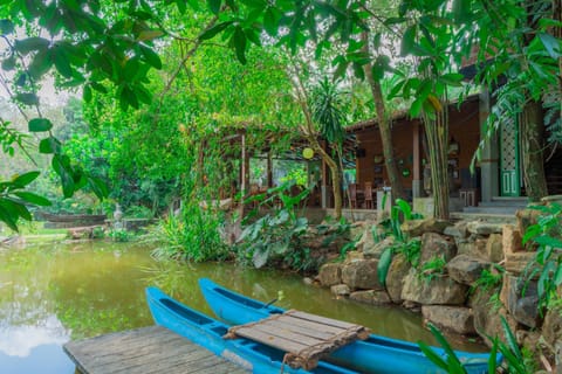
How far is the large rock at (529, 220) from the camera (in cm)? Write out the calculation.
Edge pixels: (523, 208), (523, 234)
Actual span ≈ 25.8 cm
Apparent span = 234 − 208 = 26 px
Focal length ≈ 390 px
Depth = focal length × actual span ÷ apparent span = 390 × 25.8 ÷ 26 = 387.0 cm
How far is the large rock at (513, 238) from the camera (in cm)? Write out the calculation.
Edge pixels: (509, 224), (512, 253)
Actual span ≈ 31.1 cm
Apparent span = √((512 − 509)² + (253 − 224)²) = 29 px
Depth = focal length × actual span ÷ apparent span = 390 × 31.1 ÷ 29 = 418.2 cm
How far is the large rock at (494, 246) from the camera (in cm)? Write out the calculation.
Edge pixels: (493, 233), (495, 262)
Actual span ≈ 35.2 cm
Apparent span = √((495 − 493)² + (262 − 233)²) = 29 px
Depth = focal length × actual span ÷ apparent span = 390 × 35.2 ÷ 29 = 473.4 cm
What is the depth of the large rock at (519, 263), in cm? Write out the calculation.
Edge pixels: (504, 258), (534, 258)
Actual span ≈ 28.4 cm
Apparent span = 534 − 504 = 30 px
Depth = focal length × actual span ÷ apparent span = 390 × 28.4 ÷ 30 = 369.2 cm
